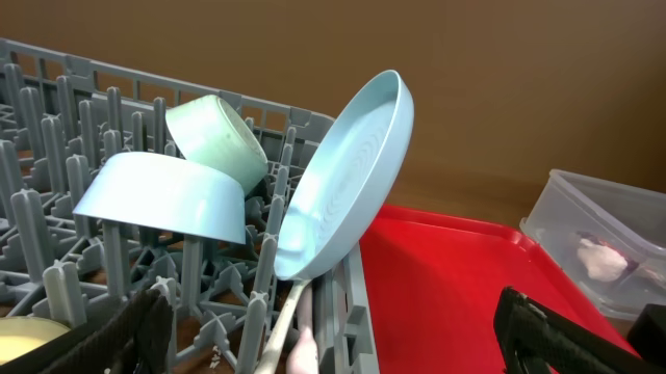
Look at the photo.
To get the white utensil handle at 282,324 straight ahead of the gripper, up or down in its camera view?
down

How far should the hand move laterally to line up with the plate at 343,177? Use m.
right 0.010 metres

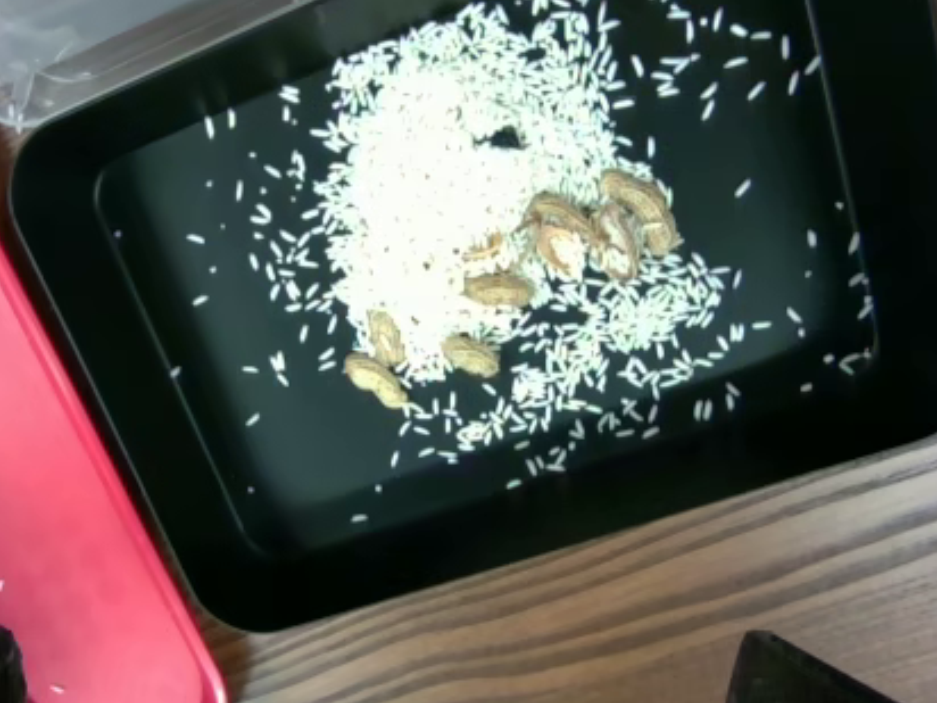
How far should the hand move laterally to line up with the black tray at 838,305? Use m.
right 0.160 metres

